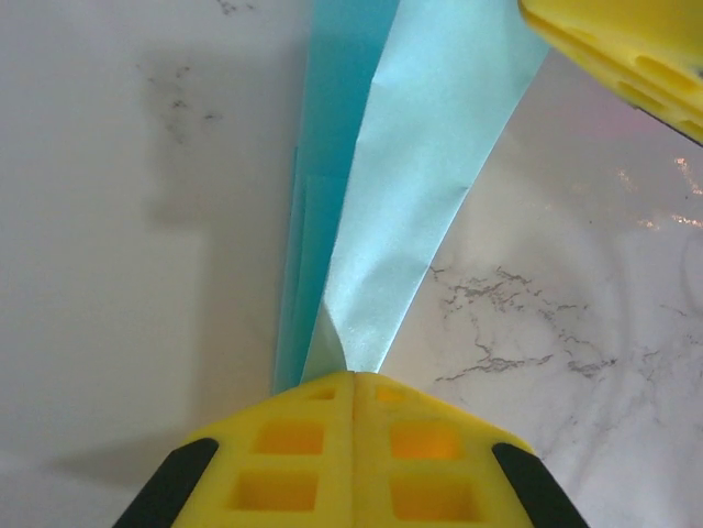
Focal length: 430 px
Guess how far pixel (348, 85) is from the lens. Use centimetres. 8.6 centimetres
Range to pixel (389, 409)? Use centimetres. 7.3 centimetres
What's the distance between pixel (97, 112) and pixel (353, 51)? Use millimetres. 49 millimetres
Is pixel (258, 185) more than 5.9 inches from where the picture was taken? no
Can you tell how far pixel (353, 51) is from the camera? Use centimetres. 8.6 centimetres
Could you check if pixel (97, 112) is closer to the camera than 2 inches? no
